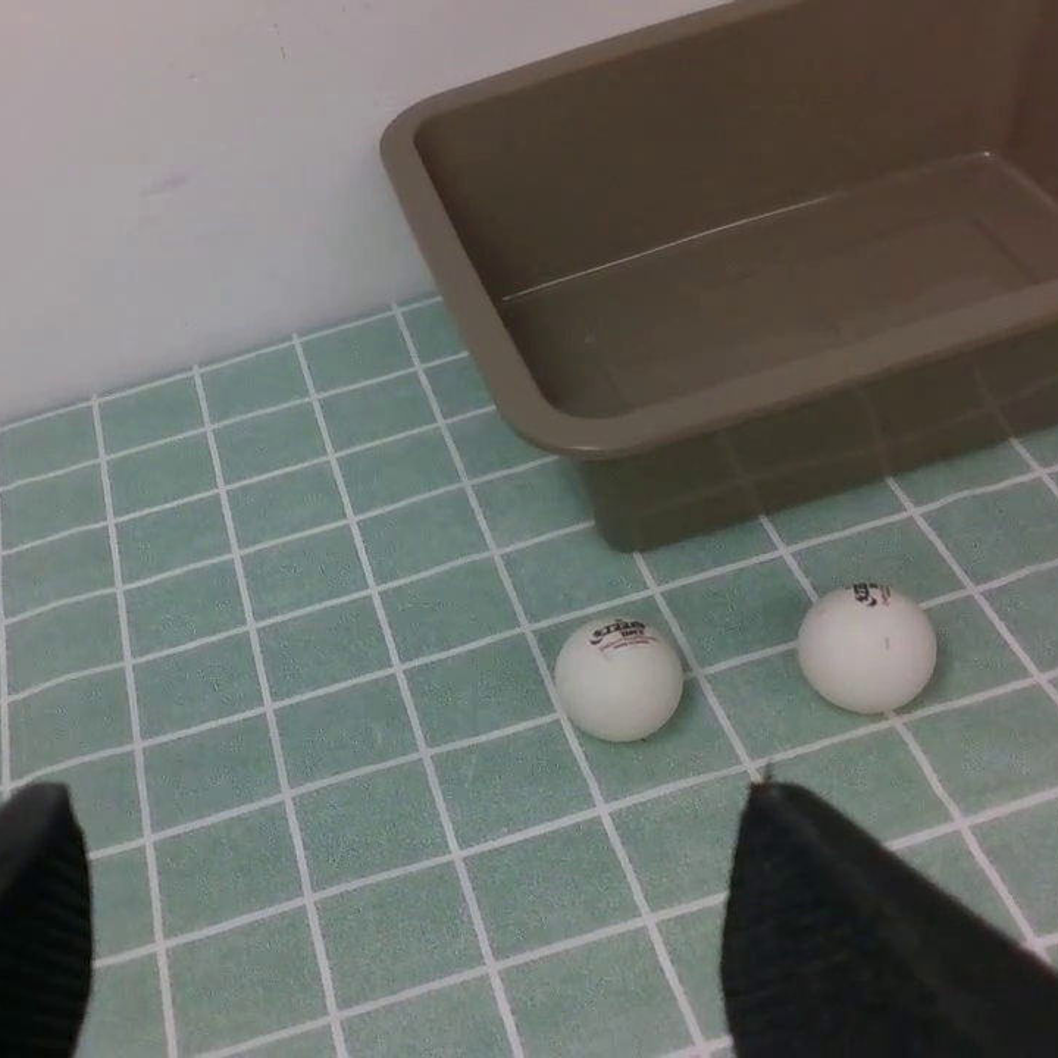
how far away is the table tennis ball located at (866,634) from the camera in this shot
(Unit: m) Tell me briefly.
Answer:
The depth of the table tennis ball located at (866,634) is 0.399 m.
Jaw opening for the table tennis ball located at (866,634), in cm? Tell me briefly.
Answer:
The real width of the table tennis ball located at (866,634) is roughly 3.9 cm.
